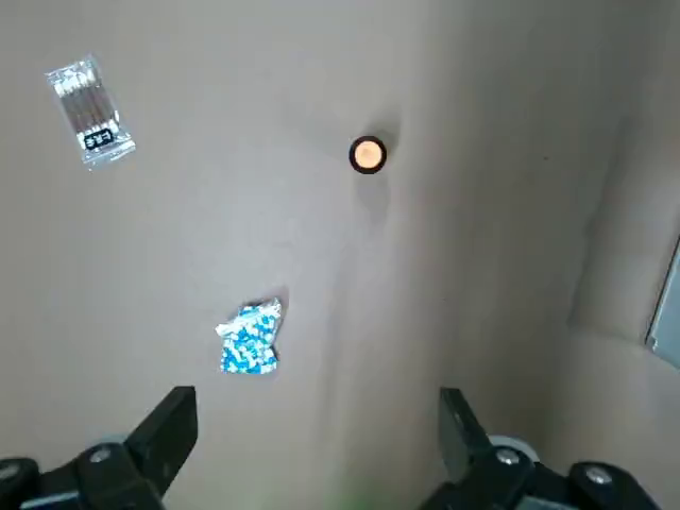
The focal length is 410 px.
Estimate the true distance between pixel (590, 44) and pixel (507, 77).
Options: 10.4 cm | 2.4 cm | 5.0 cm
10.4 cm
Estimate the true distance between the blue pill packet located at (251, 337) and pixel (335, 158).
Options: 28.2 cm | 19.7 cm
28.2 cm
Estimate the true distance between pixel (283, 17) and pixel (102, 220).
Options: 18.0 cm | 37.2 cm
37.2 cm
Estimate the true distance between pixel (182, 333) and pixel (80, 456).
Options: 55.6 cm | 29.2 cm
55.6 cm
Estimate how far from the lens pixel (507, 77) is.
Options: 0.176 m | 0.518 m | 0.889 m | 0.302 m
0.518 m
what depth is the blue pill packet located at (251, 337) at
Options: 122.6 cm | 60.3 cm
60.3 cm
